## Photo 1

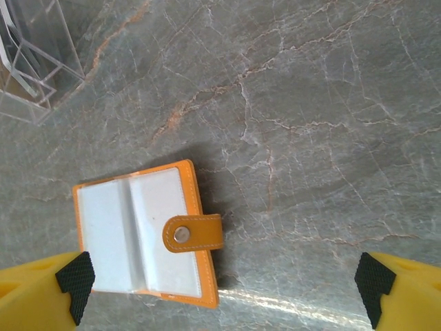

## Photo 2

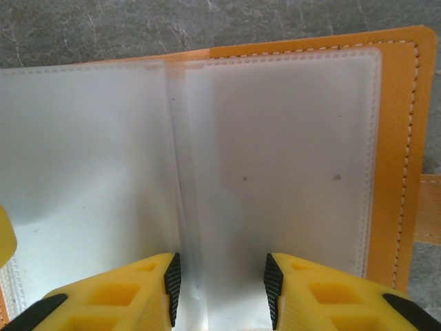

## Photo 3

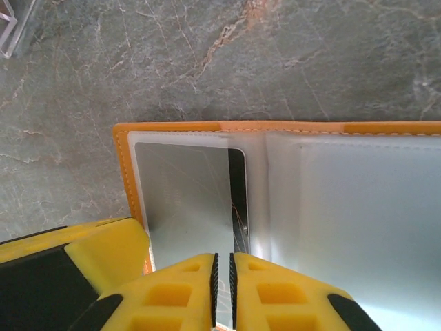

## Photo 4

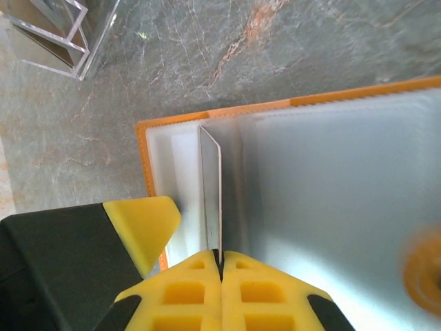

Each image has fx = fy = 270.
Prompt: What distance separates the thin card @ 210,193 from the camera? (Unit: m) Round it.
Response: 0.13 m

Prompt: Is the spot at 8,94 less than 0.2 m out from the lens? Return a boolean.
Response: False

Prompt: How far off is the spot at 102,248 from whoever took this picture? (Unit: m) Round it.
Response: 0.10 m

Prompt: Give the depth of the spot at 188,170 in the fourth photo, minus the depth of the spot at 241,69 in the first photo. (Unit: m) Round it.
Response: -0.04 m

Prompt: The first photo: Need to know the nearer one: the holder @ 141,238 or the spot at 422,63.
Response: The spot at 422,63

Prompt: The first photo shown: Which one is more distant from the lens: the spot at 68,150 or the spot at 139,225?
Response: The spot at 68,150

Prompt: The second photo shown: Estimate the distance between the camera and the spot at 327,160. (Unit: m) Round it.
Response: 0.08 m

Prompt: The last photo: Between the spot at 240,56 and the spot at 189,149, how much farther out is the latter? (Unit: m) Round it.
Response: 0.03 m

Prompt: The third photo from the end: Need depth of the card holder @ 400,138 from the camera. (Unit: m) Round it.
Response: 0.07 m

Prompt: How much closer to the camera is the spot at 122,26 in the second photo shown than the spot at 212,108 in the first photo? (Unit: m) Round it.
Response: 0.11 m

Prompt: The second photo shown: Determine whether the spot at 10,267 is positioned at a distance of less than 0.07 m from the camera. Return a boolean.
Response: False

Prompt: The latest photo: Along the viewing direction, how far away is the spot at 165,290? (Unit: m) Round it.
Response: 0.07 m

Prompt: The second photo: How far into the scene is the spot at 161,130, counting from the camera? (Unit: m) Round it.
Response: 0.08 m

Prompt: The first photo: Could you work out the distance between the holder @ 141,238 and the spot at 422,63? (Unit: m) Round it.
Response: 0.22 m

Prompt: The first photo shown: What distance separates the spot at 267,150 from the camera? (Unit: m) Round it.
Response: 0.18 m

